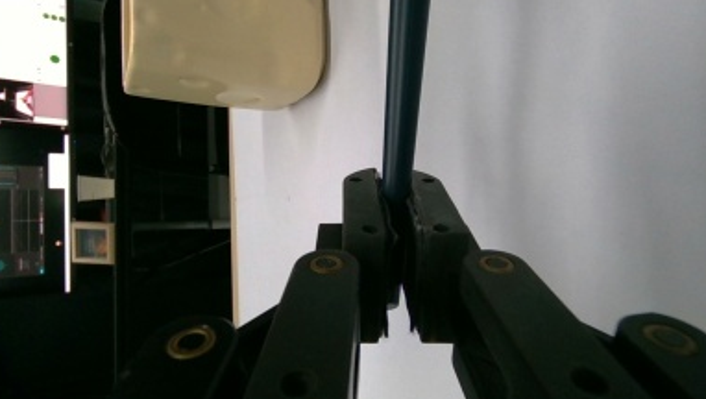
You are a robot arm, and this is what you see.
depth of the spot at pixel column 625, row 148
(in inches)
Its depth is about 4.4 in.
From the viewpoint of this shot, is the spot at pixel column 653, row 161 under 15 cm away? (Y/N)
Y.
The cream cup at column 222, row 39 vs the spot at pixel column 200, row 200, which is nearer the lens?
The cream cup at column 222, row 39 is closest.
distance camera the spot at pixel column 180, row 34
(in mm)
Its depth is about 207 mm.
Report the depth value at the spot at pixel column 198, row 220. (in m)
Around 1.636 m.
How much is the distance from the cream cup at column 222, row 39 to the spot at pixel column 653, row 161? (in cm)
Best guess: 20.3 cm.
